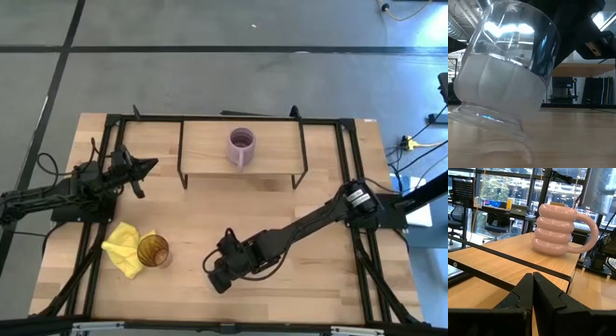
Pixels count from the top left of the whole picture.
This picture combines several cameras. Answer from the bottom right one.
| the mug at (x=564, y=231) breadth | 12.5 centimeters. |
